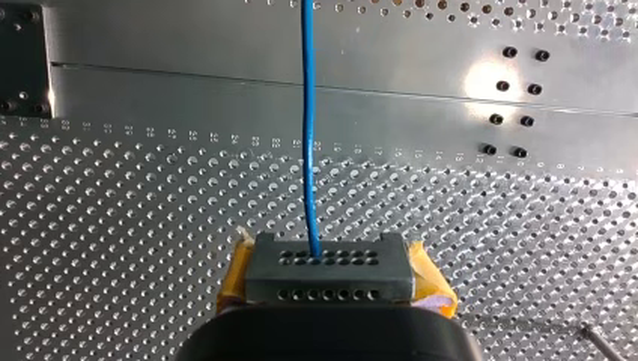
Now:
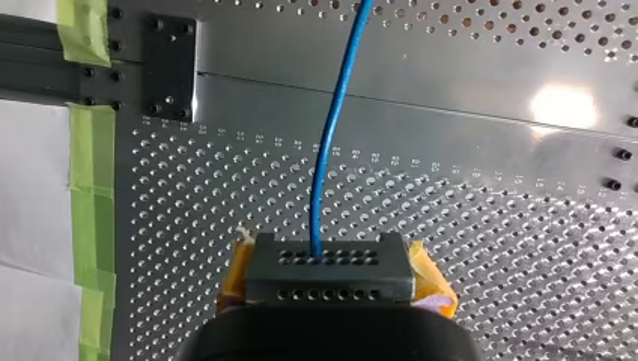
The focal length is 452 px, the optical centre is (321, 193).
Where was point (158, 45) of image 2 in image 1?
[3, 36]
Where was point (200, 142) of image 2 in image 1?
[65, 138]
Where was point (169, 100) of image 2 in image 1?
[23, 95]
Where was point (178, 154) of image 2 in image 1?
[42, 153]
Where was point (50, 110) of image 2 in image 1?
out of view
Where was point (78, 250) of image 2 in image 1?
out of view
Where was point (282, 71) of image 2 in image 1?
[144, 56]
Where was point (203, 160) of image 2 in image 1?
[71, 157]
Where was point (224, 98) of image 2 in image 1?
[85, 89]
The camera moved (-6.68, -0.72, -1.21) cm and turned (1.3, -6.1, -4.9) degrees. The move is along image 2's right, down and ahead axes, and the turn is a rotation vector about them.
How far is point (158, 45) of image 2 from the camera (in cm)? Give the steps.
Match in image 1: (3, 36)
Lens distortion: small
Corrected for the turn = (3, 36) rotated by (-1.3, 6.1, 4.9) degrees = (85, 34)
Shift in x = 85 - 158 = -73 px
Pixels from centre = 85 - 321 = -236 px
Depth = (focal length × move right - pixels from centre × move ahead) / shift = (452 × (-6.68) - (-236) × (-1.21)) / (-73) = (-3019.36 - 285.56) / (-73) = -3304.92 / (-73) = 45.3 cm
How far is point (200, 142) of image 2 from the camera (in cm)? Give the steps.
Match in image 1: (65, 138)
Lens distortion: small
Corrected for the turn = (65, 138) rotated by (-1.3, 6.1, 4.9) degrees = (131, 132)
Shift in x = 131 - 200 = -69 px
Pixels from centre = 131 - 321 = -190 px
Depth = (focal length × move right - pixels from centre × move ahead) / shift = (452 × (-6.68) - (-190) × (-1.21)) / (-69) = (-3019.36 - 229.9) / (-69) = -3249.26 / (-69) = 47.1 cm
